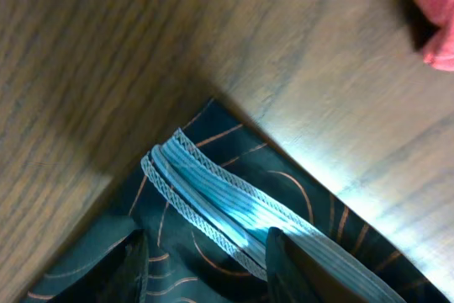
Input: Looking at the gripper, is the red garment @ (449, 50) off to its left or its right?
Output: right
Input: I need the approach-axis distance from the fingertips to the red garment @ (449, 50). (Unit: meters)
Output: 0.013 meters
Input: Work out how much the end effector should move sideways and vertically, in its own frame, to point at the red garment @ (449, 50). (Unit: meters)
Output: 0.072 meters to the right and 0.065 meters up
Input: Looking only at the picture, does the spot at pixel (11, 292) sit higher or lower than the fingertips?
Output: lower
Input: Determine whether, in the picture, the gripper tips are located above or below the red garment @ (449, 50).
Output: below
